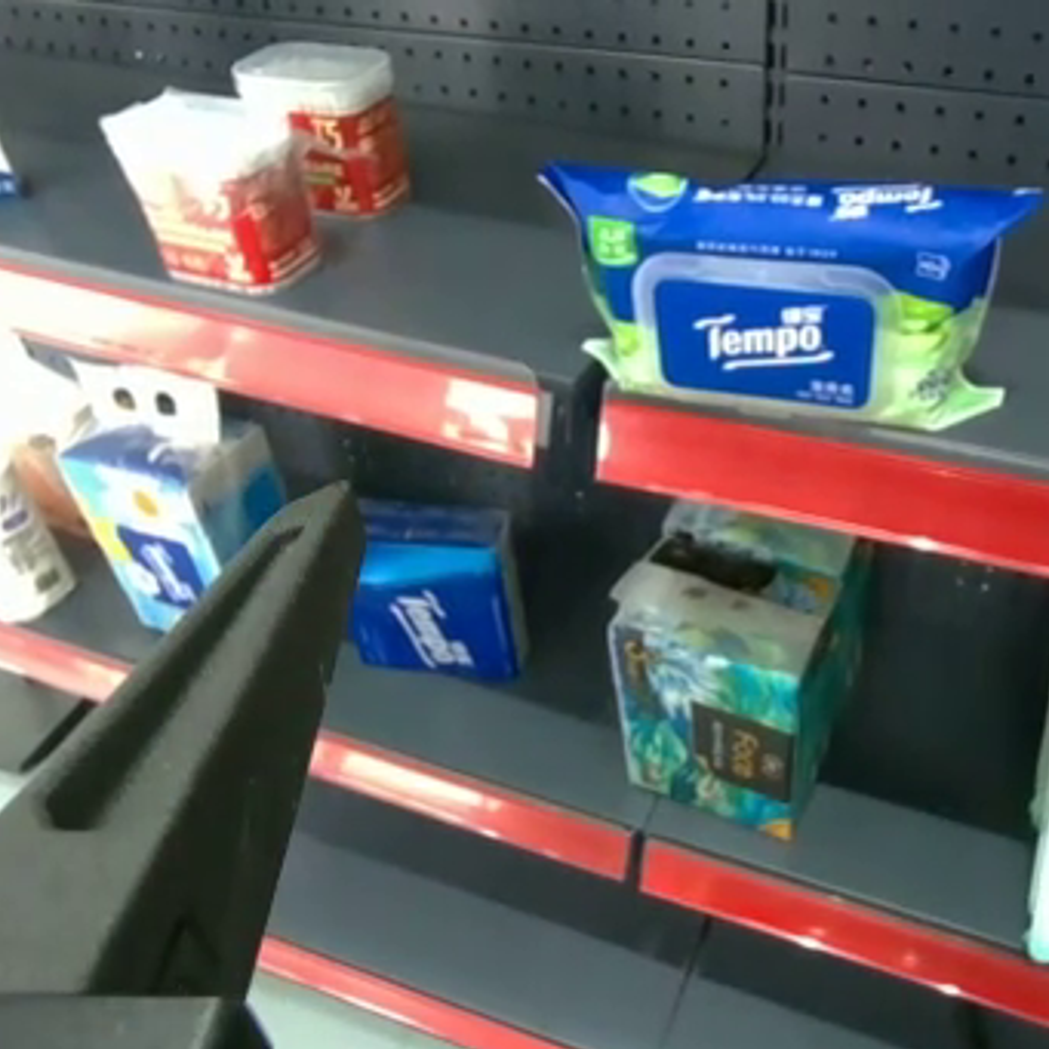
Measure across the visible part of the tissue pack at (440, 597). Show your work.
Physical size: about 13.0 cm
Edge pixels: (435, 668), (448, 509)
Size in pixels = sqrt((448 - 435)^2 + (668 - 509)^2) = 160 px
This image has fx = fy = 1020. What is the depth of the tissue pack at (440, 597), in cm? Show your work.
Depth = focal length * physical size / size in pixels = 1020 * 13.0 / 160 = 82.9 cm
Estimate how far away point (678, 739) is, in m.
0.70
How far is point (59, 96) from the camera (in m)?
0.76
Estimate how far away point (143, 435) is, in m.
0.78
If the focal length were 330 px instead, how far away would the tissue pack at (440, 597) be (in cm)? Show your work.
Depth = focal length * physical size / size in pixels = 330 * 13.0 / 160 = 26.8 cm
